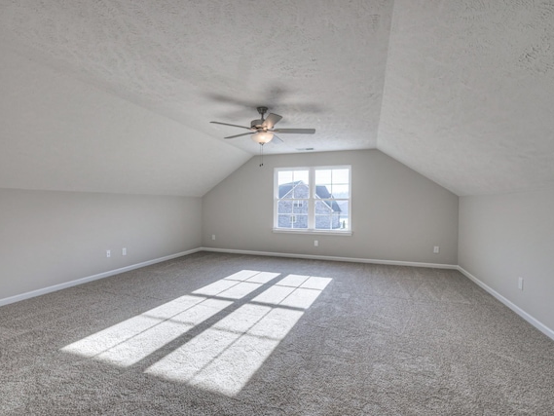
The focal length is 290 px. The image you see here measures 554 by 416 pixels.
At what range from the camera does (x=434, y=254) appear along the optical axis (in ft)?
17.4

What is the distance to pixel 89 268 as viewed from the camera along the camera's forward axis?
14.1ft

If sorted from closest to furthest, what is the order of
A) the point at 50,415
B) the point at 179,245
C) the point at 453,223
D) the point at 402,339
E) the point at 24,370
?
1. the point at 50,415
2. the point at 24,370
3. the point at 402,339
4. the point at 453,223
5. the point at 179,245

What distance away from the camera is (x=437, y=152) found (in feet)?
11.7

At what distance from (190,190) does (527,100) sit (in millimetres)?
5674

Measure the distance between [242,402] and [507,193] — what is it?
3.65 m

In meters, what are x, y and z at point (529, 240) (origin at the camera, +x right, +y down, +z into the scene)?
(2.59, 0.33, 2.95)

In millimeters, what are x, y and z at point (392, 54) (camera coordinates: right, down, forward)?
(819, -1088, 2030)

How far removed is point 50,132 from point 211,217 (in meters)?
4.11

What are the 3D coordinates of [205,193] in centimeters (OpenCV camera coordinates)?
(-170, -35, 686)

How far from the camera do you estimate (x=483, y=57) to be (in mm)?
1563

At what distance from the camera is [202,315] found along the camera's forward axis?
10.2ft

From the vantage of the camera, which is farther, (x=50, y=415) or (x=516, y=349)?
(x=516, y=349)

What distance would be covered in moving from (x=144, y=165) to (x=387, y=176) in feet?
14.2

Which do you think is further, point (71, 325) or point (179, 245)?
point (179, 245)

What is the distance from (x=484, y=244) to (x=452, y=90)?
115 inches

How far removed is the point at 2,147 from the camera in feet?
9.23

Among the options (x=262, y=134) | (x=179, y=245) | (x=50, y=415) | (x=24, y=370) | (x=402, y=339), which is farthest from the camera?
(x=179, y=245)

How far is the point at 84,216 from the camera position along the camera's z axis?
424cm

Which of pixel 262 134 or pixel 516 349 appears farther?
pixel 262 134

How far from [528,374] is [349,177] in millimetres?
4244

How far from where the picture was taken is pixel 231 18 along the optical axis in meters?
1.71

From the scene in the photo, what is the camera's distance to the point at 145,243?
532cm
